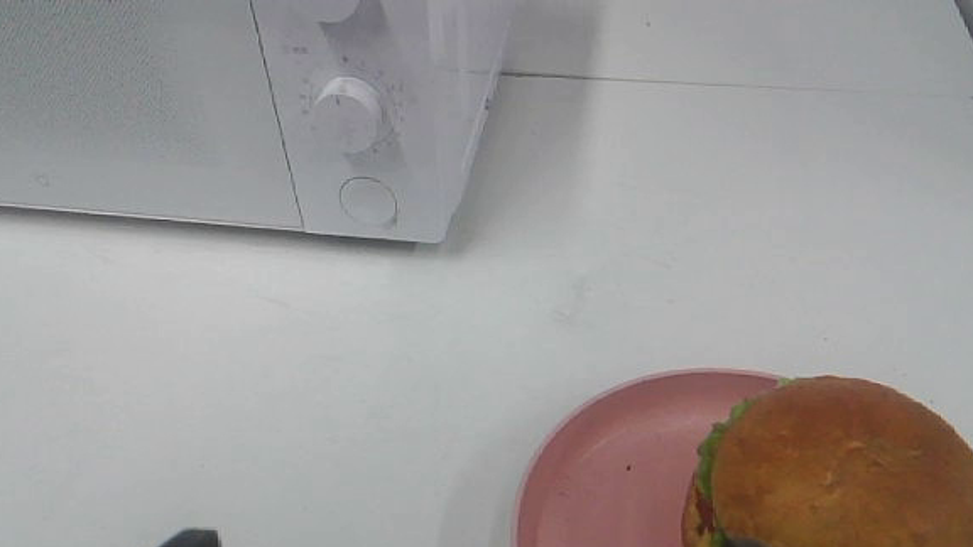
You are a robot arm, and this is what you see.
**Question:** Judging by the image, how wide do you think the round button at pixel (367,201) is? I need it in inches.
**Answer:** Just about 1.3 inches.

